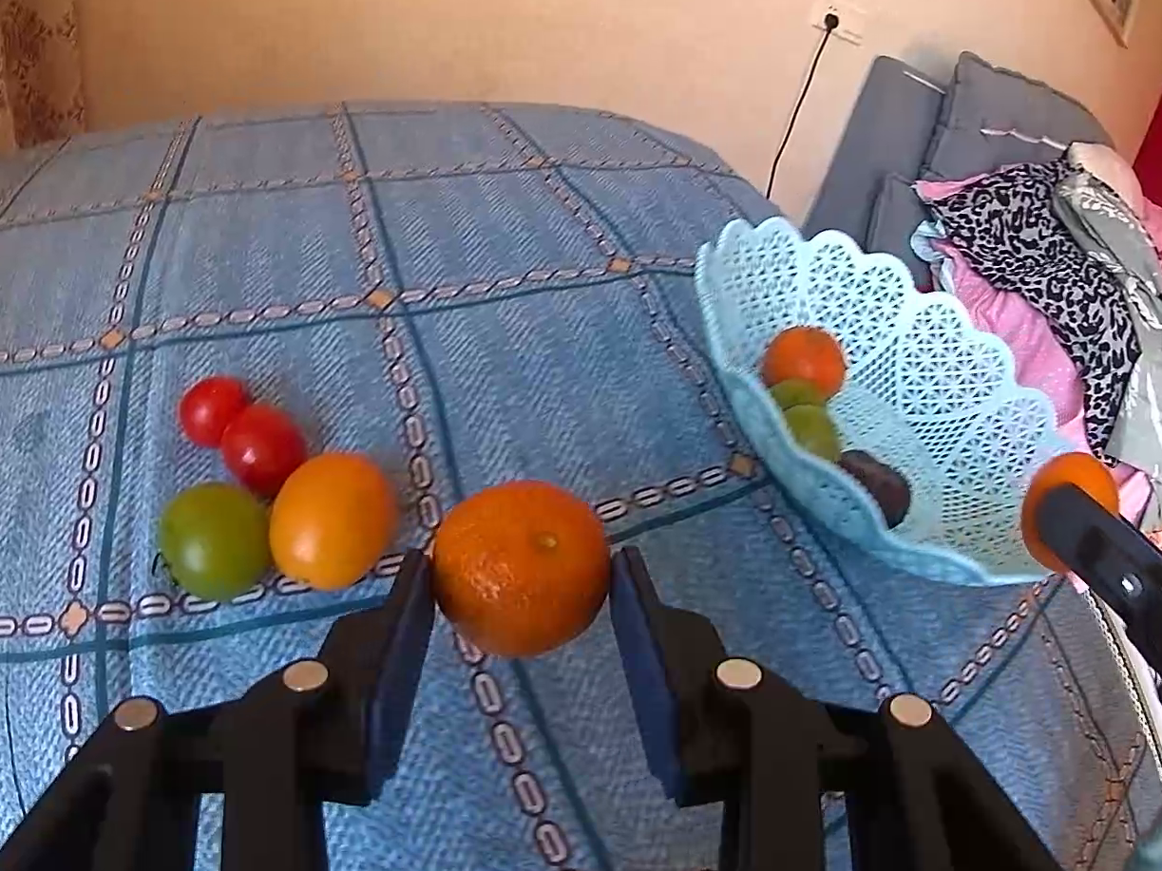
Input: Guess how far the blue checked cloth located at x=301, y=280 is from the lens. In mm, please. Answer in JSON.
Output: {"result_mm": 258}
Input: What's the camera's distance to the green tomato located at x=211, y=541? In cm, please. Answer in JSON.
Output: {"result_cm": 14.4}
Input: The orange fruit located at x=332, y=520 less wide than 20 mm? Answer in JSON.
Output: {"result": false}
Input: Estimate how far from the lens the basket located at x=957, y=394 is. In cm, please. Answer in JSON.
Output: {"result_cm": 26.1}
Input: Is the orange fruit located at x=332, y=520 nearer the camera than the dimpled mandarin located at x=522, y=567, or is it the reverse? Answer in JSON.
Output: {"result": "dimpled mandarin"}
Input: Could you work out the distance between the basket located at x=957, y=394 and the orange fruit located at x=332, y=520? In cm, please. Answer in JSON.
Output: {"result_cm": 31.8}
